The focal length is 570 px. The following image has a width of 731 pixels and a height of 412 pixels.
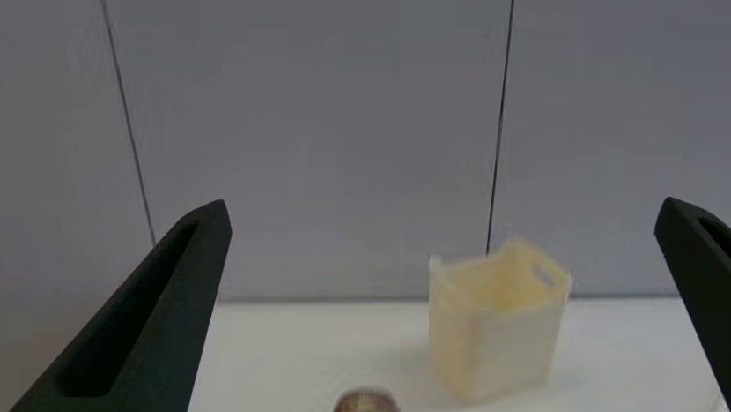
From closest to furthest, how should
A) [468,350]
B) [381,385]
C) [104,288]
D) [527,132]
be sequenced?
[468,350] < [381,385] < [527,132] < [104,288]

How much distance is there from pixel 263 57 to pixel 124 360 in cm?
54.0

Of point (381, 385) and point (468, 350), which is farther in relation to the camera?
point (381, 385)

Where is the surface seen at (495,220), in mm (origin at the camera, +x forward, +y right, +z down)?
(673, 157, 18)

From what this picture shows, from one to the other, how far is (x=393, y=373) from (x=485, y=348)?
12.0 cm

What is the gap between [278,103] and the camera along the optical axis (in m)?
0.61

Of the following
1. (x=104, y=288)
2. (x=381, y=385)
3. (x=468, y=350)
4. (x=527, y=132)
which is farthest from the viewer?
(x=104, y=288)

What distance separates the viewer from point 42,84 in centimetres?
60.7

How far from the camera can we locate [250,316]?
69.9 centimetres

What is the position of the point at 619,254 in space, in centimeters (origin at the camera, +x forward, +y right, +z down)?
(69.3, 32.1, 6.1)

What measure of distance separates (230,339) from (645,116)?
20.97 inches

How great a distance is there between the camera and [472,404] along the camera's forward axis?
551mm

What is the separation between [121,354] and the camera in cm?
8.7

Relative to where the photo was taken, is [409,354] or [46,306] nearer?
[409,354]

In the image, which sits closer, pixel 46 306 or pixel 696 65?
pixel 696 65

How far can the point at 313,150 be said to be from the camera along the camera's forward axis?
0.64 meters

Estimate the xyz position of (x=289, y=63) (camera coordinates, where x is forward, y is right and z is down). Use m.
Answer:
(0.596, -0.076, -0.144)

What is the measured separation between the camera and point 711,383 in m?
0.56

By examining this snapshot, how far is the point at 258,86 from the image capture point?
60.6 cm

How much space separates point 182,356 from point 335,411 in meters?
0.45

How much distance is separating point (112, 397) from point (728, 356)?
0.311ft

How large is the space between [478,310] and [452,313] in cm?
4.5

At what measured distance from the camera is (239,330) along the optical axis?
2.213 feet
